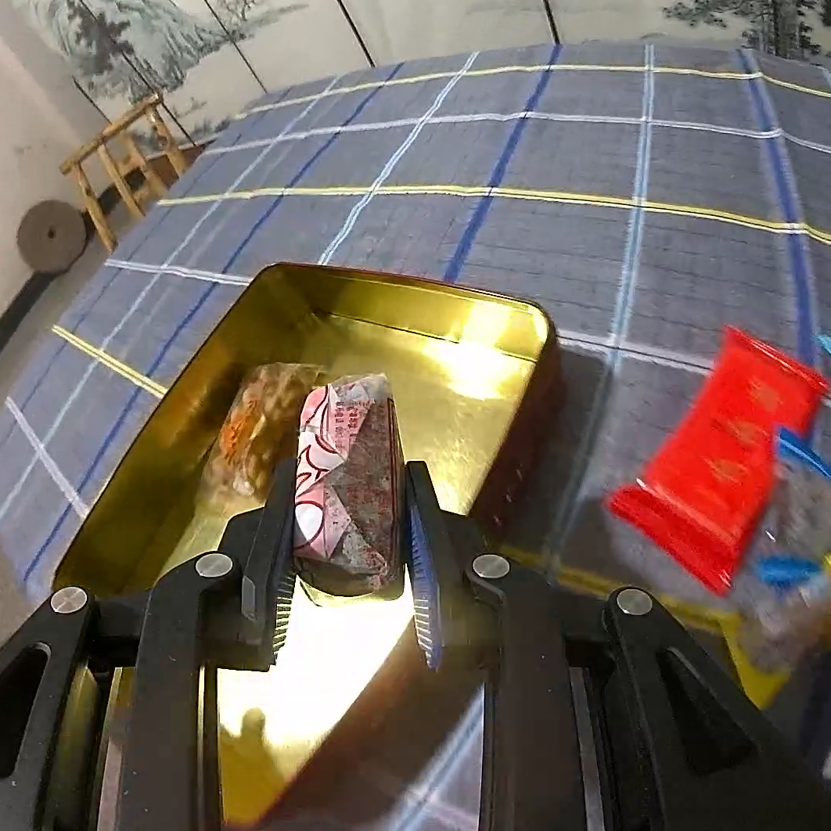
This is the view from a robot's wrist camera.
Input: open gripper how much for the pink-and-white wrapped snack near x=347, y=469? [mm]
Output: Approximately 23 mm.
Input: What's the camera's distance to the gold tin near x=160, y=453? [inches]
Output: Approximately 9.9 in.
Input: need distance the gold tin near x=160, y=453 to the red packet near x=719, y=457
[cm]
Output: Approximately 27.3 cm.
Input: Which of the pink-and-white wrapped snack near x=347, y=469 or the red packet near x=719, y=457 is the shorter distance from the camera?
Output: The pink-and-white wrapped snack.
